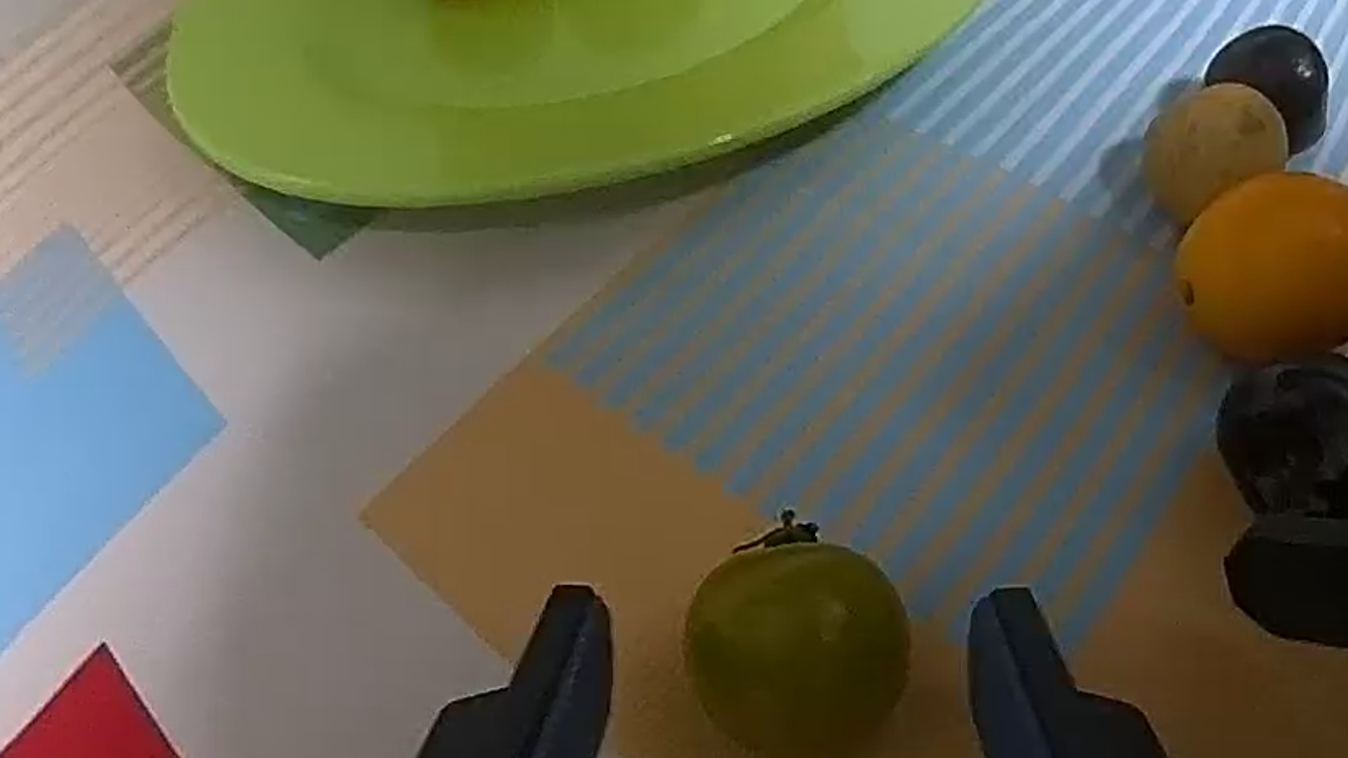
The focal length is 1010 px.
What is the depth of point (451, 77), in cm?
21.4
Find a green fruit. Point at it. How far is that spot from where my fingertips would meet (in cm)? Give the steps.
Where the fingertips would meet: at (787, 619), depth ≈ 13.1 cm
Green fruit: at (796, 667), depth ≈ 11.4 cm
Ahead = object depth - fingertip depth = 11.4 - 13.1 = -1.7 cm
Right of the fingertips ≈ 0.1 cm
Down from the fingertips ≈ 0.1 cm
Distance = √(ahead² + right² + down²) = √((-1.7)² + 0.1² + 0.1²) = 1.7 cm
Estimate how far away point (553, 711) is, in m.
0.093
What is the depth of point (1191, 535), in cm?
14.3
